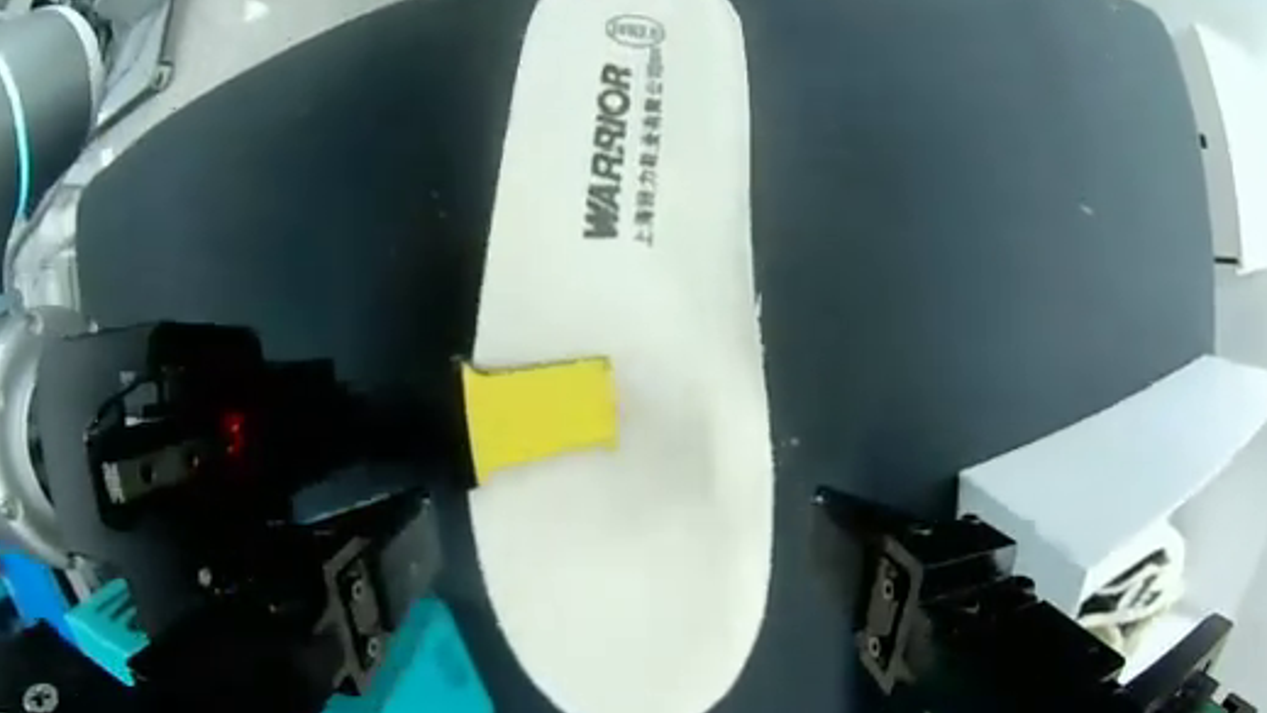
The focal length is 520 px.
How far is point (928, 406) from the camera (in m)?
0.285
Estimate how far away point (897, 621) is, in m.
0.063
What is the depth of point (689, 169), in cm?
13.6
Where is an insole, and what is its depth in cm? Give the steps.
Location: (623, 555)
Opposite edges: (477, 341), (760, 346)
Span in the image = √((760 − 477)² + (346 − 341)²) = 283 px
Physical span ≈ 7.4 cm
Distance from the camera = focal length × physical span / span in the image = 520 × 7.4 / 283 = 13.6 cm
